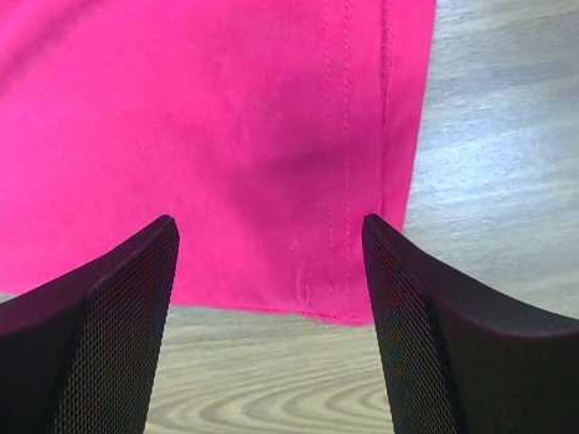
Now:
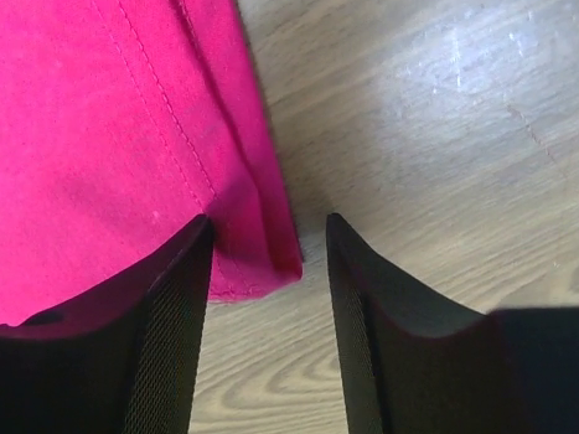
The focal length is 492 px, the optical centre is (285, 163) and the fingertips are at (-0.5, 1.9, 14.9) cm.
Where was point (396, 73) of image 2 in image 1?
[514, 198]
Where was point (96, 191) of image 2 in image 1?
[259, 211]
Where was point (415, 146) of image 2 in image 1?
[509, 250]
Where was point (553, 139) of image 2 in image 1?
out of view
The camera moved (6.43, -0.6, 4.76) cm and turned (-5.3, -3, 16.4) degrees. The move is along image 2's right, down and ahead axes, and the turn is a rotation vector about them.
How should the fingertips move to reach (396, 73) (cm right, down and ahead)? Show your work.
In image 1: (514, 198)
Lens distortion: small
With the camera's turn undone = (514, 198) rotated by (5.3, 3, -16.4) degrees = (541, 82)
Parallax in x = 541 - 396 = 145 px
Pixels from centre = 541 - 285 = 256 px
Depth = (focal length · move right - pixels from centre · move ahead) / parallax = (492 · 6.43 - 256 · 4.76) / 145 = (3163.56 - 1218.56) / 145 = 1945 / 145 = 13.4 cm
Right of the camera = (x - centre x) · depth / focal length = (396 - 285) · 13.4 / 492 = 3.0 cm
Down from the camera = (y - centre y) · depth / focal length = (73 - 163) · 13.4 / 492 = -2.5 cm
From the fingertips = (right, down, depth) - fingertips = (3.0, -2.5, 13.4) - (-0.5, 1.9, 14.9) = (3.5, -4.4, -1.5) cm
Would the fingertips close on that exact spot? no
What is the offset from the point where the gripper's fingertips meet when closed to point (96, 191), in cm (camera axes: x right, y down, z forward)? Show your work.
In image 1: (259, 211)
Lens distortion: small
With the camera's turn undone = (259, 211) rotated by (5.3, 3, -16.4) degrees = (293, 168)
Parallax in x = 293 - 96 = 197 px
Pixels from centre = 293 - 285 = 8 px
Depth = (focal length · move right - pixels from centre · move ahead) / parallax = (492 · 6.43 - 8 · 4.76) / 197 = (3163.56 - 38.08) / 197 = 3125.48 / 197 = 15.9 cm
Right of the camera = (x - centre x) · depth / focal length = (96 - 285) · 15.9 / 492 = -6.1 cm
Down from the camera = (y - centre y) · depth / focal length = (191 - 163) · 15.9 / 492 = 0.9 cm
From the fingertips = (right, down, depth) - fingertips = (-6.1, 0.9, 15.9) - (-0.5, 1.9, 14.9) = (-5.6, -1.0, 1.0) cm
Would the fingertips close on that exact spot? no
